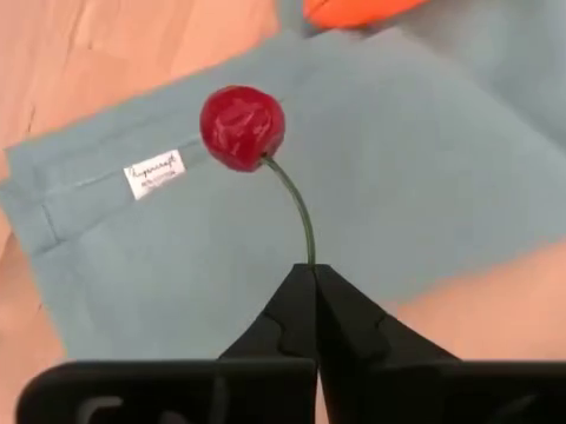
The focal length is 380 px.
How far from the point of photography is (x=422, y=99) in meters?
0.160

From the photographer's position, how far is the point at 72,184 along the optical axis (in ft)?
0.573

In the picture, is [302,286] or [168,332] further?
[168,332]

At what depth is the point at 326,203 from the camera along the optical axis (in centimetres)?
16.3

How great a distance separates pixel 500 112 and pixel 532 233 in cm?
5.2

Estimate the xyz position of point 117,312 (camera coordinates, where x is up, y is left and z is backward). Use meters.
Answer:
(-0.044, 0.073, -0.167)

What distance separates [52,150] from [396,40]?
16.1cm

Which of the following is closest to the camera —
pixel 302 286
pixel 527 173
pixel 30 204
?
pixel 302 286

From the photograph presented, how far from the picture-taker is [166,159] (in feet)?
0.563

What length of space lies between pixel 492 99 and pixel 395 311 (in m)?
0.098

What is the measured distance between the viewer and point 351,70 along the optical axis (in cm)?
16.2

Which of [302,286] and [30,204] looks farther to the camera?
[30,204]

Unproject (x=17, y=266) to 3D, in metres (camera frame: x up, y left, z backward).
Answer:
(-0.026, 0.124, -0.177)

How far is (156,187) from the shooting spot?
0.562 feet

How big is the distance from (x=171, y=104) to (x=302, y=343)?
14.2cm

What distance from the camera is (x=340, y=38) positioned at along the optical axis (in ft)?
0.538

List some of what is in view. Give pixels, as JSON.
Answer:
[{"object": "red ball", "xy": [244, 125]}]

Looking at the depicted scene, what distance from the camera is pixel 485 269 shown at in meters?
0.163
